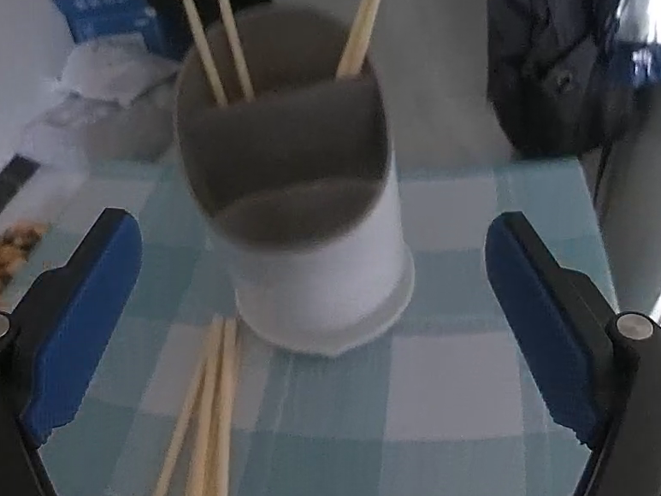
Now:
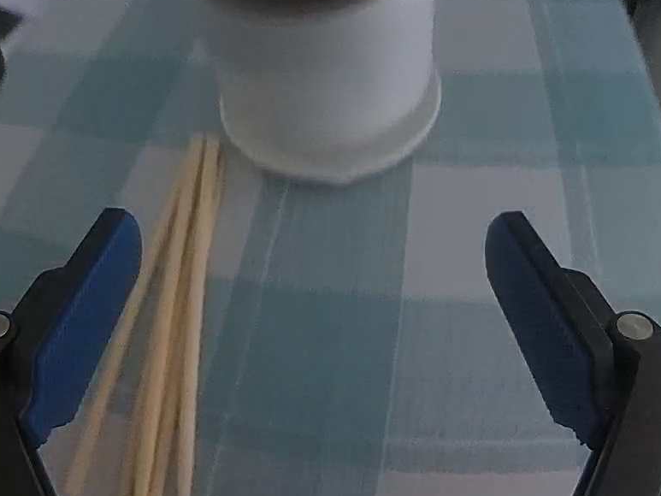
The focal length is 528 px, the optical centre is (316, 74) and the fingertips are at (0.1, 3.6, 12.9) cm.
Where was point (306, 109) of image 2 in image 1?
[303, 306]
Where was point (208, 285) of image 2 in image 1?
[233, 434]
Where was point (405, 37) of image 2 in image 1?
[379, 249]
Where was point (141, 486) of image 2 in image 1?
out of view
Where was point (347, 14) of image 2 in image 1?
[330, 243]
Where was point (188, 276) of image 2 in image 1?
[216, 427]
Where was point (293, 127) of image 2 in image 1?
[294, 318]
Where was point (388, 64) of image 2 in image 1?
[366, 269]
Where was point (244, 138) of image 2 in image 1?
[256, 323]
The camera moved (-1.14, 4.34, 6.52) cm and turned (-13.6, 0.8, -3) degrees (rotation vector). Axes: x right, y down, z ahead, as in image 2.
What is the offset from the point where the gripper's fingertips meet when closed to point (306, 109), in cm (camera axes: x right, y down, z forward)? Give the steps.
Same point in image 1: (303, 306)
Lens distortion: too large to triangulate
Depth ≈ 21.5 cm
Right of the camera = (x − centre x) × depth / focal length = (306 − 316) × 21.5 / 528 = -0.4 cm
Down from the camera = (y − centre y) × depth / focal length = (109 − 74) × 21.5 / 528 = 1.4 cm
From the fingertips = (right, down, depth) − fingertips = (-0.4, 1.4, 21.5) − (0.1, 3.6, 12.9) = (-0.5, -2.2, 8.6) cm
Would the fingertips close on that exact spot? no
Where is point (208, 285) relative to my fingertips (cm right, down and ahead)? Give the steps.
Same point in image 1: (233, 434)
Lens distortion: too large to triangulate
Depth ≈ 21.5 cm
Right of the camera ≈ -4.7 cm
Down from the camera ≈ 9.3 cm
From the fingertips = (right, down, depth) − fingertips = (-4.7, 9.3, 21.5) − (0.1, 3.6, 12.9) = (-4.8, 5.7, 8.6) cm
Would the fingertips close on that exact spot? no
